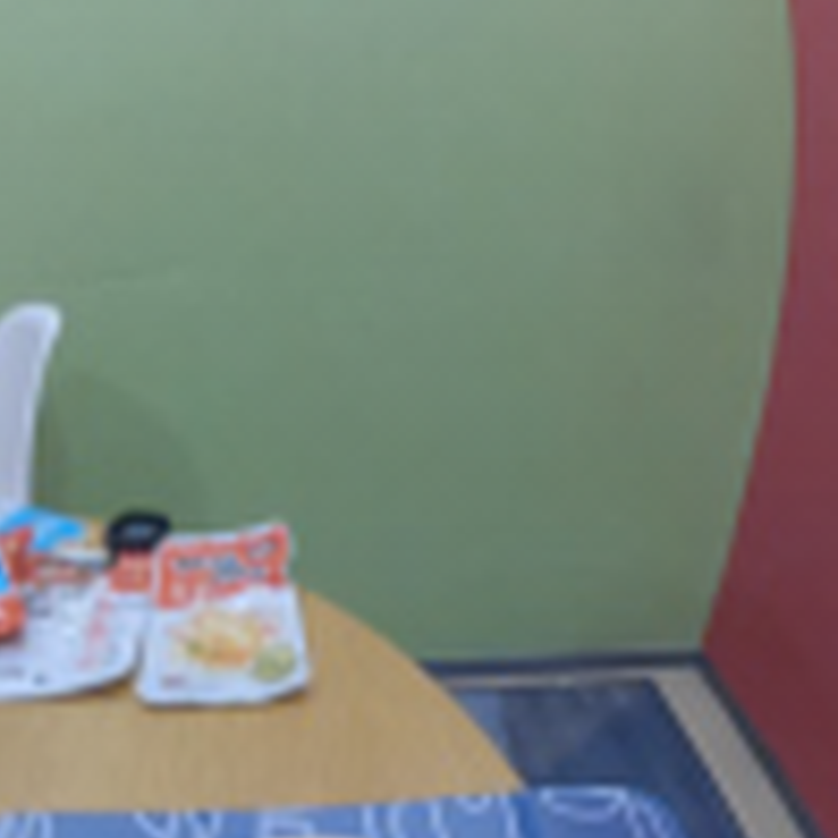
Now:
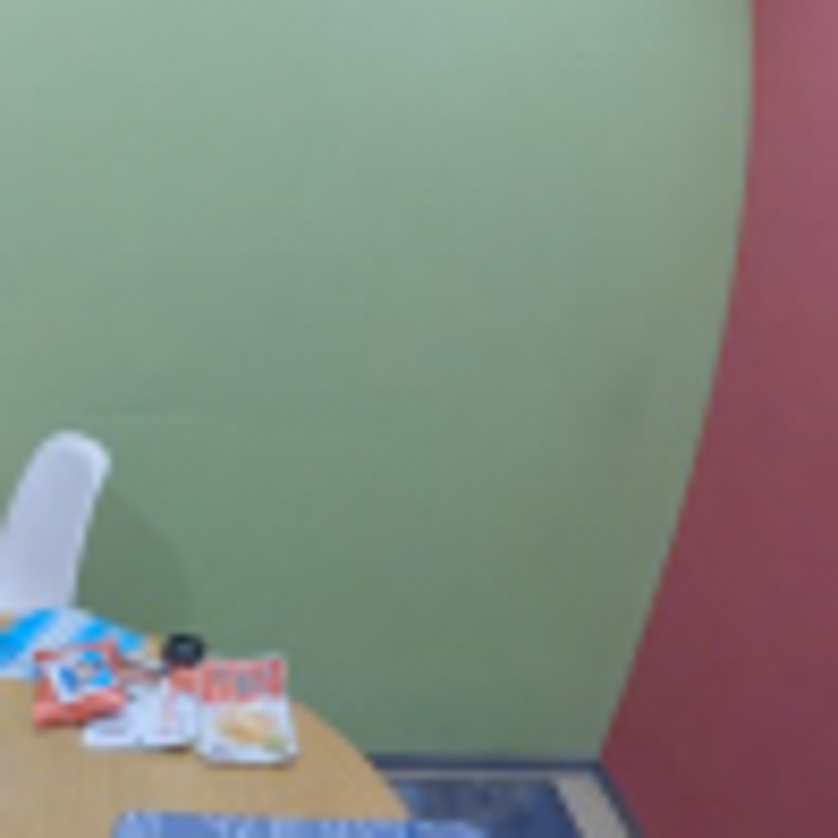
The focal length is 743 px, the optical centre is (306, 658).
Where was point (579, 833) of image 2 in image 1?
[688, 740]
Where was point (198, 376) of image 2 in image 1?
[180, 225]
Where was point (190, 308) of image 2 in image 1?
[160, 149]
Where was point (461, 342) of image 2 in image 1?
[497, 157]
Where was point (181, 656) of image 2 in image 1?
[133, 541]
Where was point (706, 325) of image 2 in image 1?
[776, 142]
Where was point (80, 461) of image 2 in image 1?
[29, 330]
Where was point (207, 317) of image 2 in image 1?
[182, 156]
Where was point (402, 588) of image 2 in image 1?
[459, 458]
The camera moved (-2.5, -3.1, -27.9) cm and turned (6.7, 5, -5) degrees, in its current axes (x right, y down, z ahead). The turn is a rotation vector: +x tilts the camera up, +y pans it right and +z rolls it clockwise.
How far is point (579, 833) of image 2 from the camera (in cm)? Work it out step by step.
Match in image 1: (688, 740)
Lens distortion: too large to triangulate
Depth by eye ≈ 170.3 cm
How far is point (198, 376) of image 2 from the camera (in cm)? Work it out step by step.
Match in image 1: (180, 225)
Lens distortion: too large to triangulate
Depth by eye ≈ 131.6 cm
